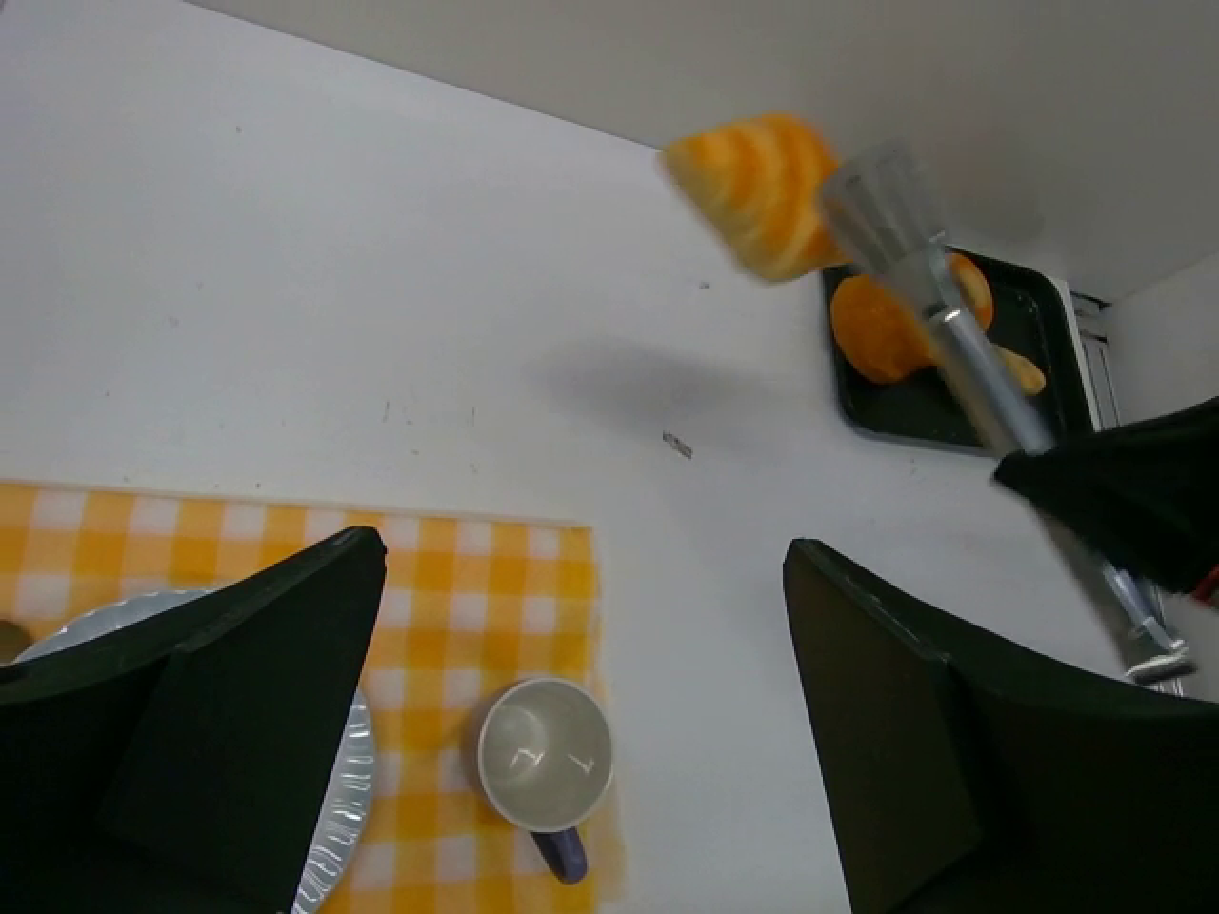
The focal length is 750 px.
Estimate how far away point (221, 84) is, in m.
0.578
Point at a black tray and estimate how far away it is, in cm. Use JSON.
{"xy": [917, 408], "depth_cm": 75.7}
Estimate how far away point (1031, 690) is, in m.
0.072
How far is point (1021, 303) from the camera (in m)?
0.890
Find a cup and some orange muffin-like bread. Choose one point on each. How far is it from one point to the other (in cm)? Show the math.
Cup: at (539, 747), depth ≈ 47.4 cm
Orange muffin-like bread: at (751, 172), depth ≈ 35.5 cm
Difference in the image plane ≈ 33.8 cm
Depth difference = 47.4 - 35.5 = 11.9 cm
Straight-line distance = √(difference in the image plane² + depth difference²) = √(33.8² + 11.9²) = 35.8 cm
